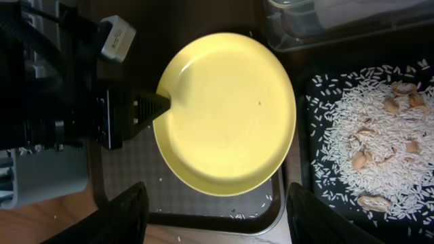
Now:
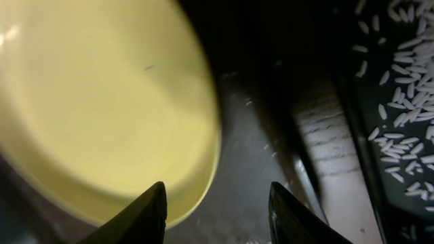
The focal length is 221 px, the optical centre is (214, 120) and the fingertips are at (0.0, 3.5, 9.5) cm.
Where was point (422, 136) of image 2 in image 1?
[330, 167]
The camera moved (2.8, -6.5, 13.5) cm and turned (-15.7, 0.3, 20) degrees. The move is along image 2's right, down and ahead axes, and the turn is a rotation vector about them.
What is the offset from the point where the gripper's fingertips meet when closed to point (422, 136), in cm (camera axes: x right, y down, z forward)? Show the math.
Same point in image 1: (330, 167)
Lens distortion: small
Without the rotation = (330, 167) rotated by (15.7, -0.3, -20) degrees = (328, 65)
Parallax in x = 328 - 422 = -94 px
Pixels from centre = 328 - 214 = 114 px
Depth = (focal length * move right - pixels from centre * move ahead) / parallax = (221 * 2.8 - 114 * 13.5) / (-94) = (618.8 - 1539) / (-94) = -920.2 / (-94) = 9.8 cm
Right of the camera = (x - centre x) * depth / focal length = (422 - 214) * 9.8 / 221 = 9.2 cm
Down from the camera = (y - centre y) * depth / focal length = (136 - 120) * 9.8 / 221 = 0.7 cm
Offset = (right, down, depth) - fingertips = (9.2, 0.7, 9.8) - (0.0, 3.5, 9.5) = (9.2, -2.8, 0.3) cm
Between the fingers? no
